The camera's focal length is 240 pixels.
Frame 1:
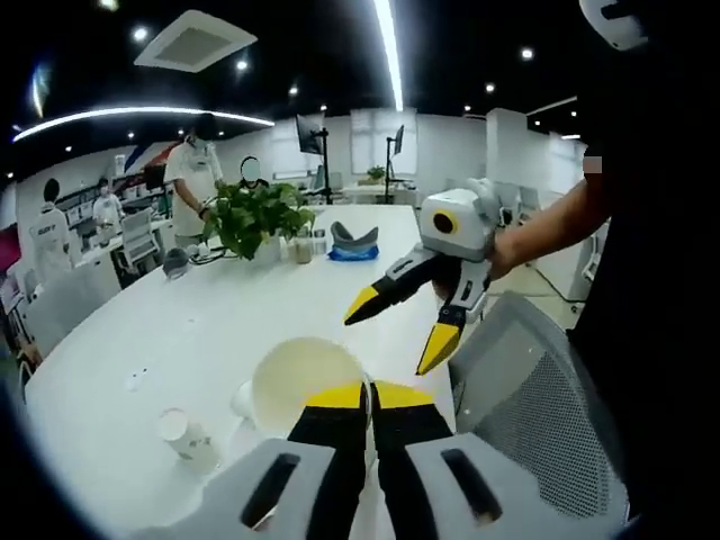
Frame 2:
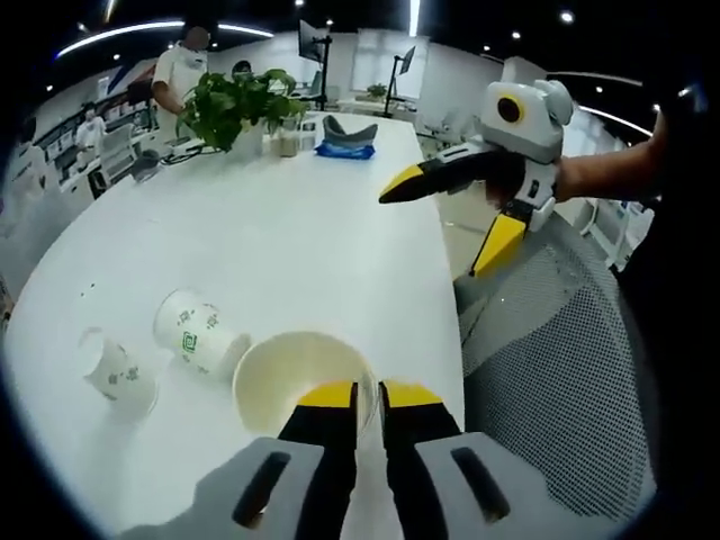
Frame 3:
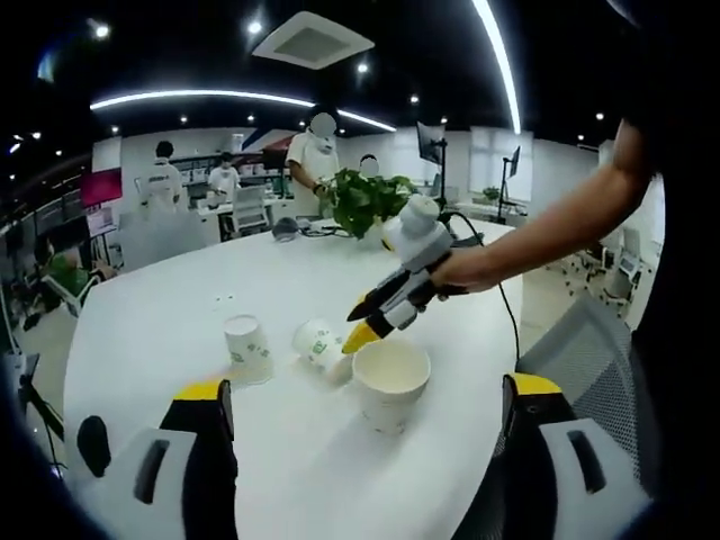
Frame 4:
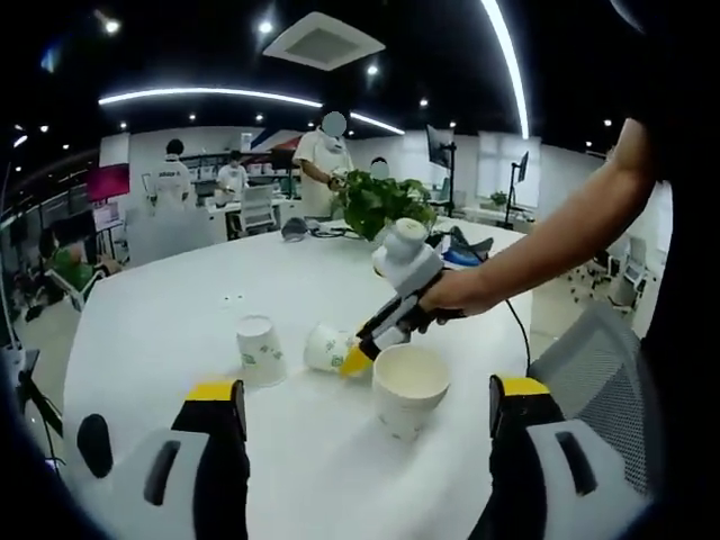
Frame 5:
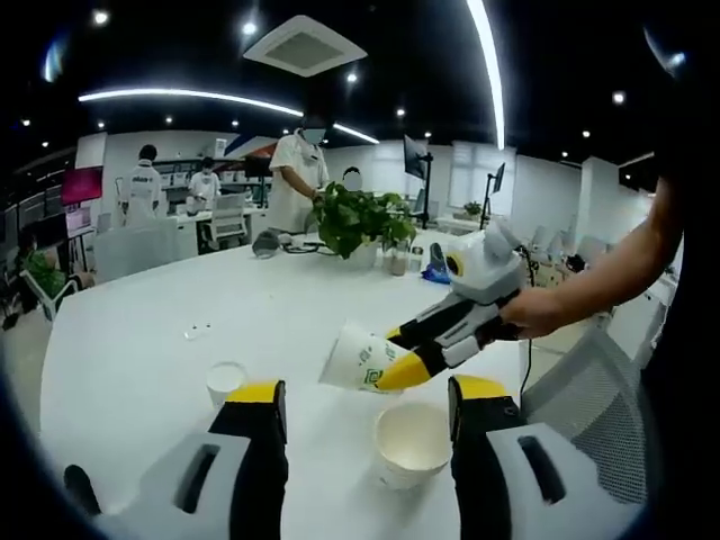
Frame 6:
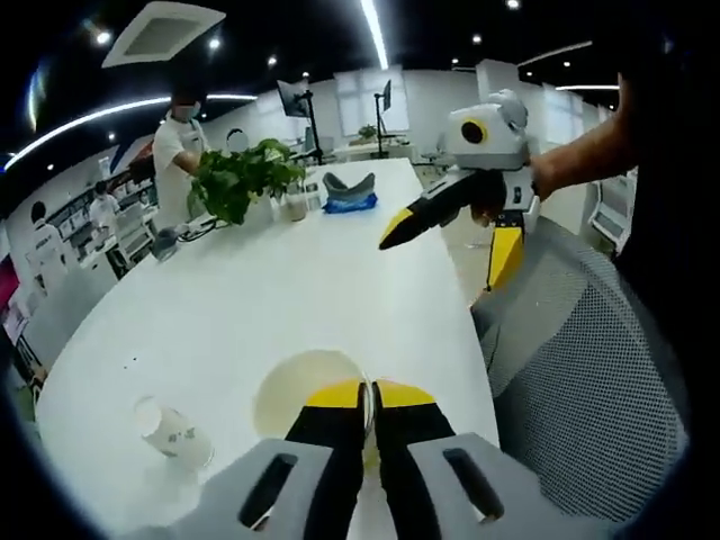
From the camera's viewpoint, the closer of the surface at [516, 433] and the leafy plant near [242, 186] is the surface at [516, 433].
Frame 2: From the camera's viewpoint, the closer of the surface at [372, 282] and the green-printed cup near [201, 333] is the green-printed cup near [201, 333].
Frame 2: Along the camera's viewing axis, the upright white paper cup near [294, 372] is 12.8 centimeters out.
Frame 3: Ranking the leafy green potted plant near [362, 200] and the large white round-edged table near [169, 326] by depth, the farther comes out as the leafy green potted plant.
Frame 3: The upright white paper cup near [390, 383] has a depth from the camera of 19.7 centimeters.
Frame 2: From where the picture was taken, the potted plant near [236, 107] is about 44.8 centimeters away.
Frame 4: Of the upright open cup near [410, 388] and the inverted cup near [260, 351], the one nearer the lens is the upright open cup.
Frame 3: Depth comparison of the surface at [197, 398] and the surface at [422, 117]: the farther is the surface at [422, 117].
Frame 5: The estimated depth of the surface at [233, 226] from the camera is 267.4 centimeters.
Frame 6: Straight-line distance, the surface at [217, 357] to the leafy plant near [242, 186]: 49.6 centimeters.
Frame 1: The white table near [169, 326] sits 45.9 centimeters from the camera.
